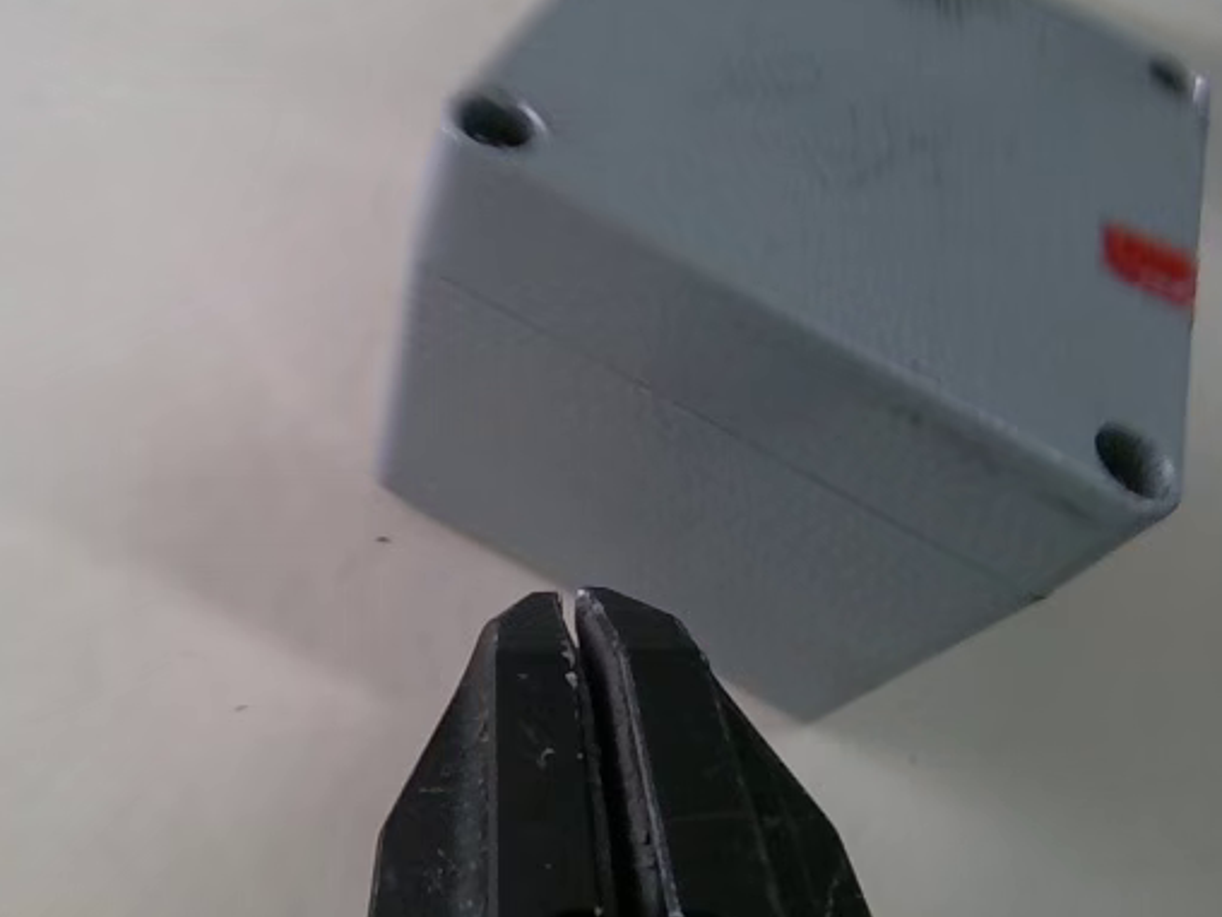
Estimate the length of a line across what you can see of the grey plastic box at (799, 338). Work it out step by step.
Physical size ≈ 8.0 cm
Edges: (408, 311), (1185, 366)
Apparent size = √((1185 - 408)² + (366 - 311)²) = 779 px
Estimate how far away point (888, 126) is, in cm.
10.3
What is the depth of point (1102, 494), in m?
0.08
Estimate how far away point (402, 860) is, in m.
0.06
